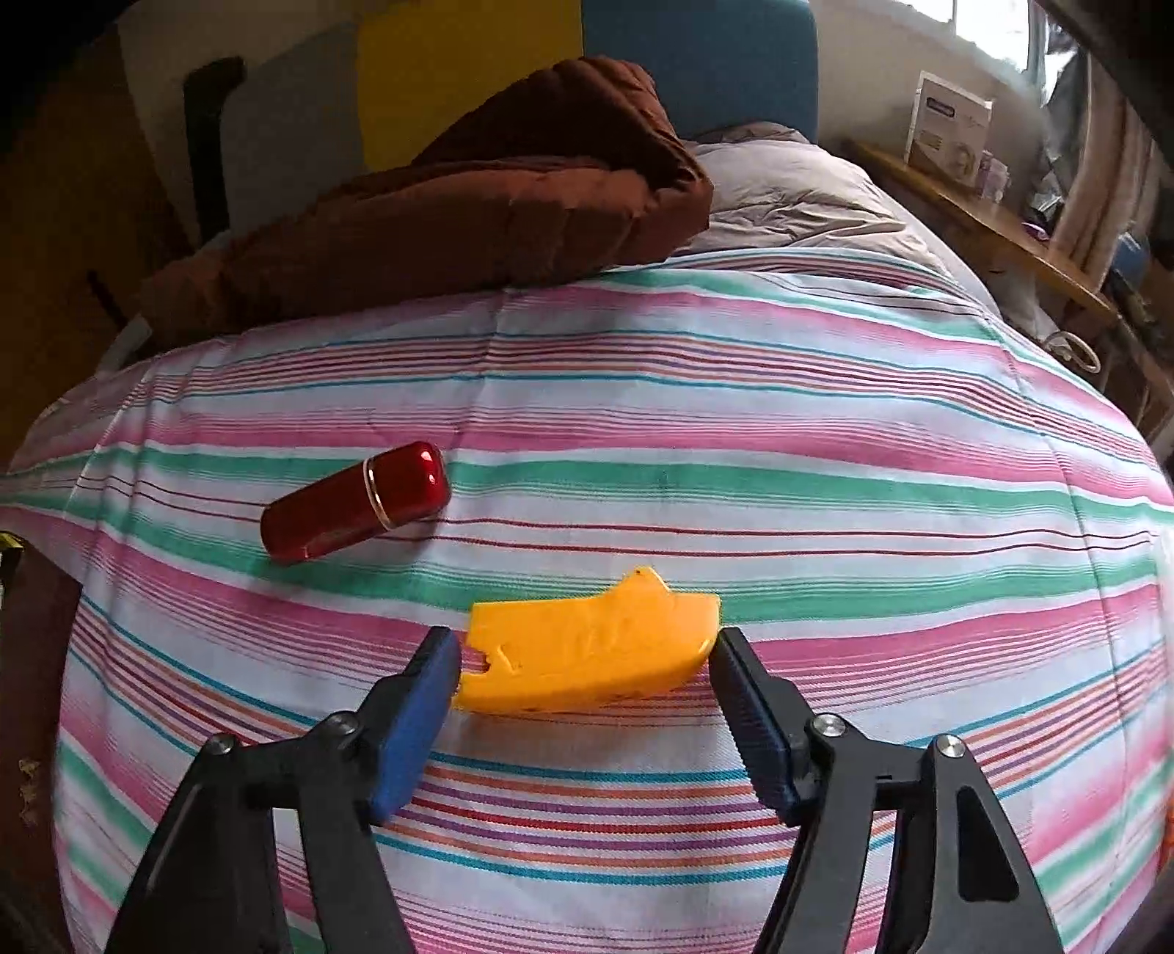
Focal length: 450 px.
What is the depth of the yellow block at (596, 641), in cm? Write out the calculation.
Real size ~ 6.0 cm
Edge pixels: (488, 665), (719, 615)
Size in the image = sqrt((719 - 488)**2 + (665 - 615)**2) = 236 px
Distance from the camera = focal length * real size / size in the image = 450 * 6.0 / 236 = 11.4 cm
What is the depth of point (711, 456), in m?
0.161
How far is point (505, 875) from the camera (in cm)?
9.3
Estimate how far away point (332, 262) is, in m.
0.206
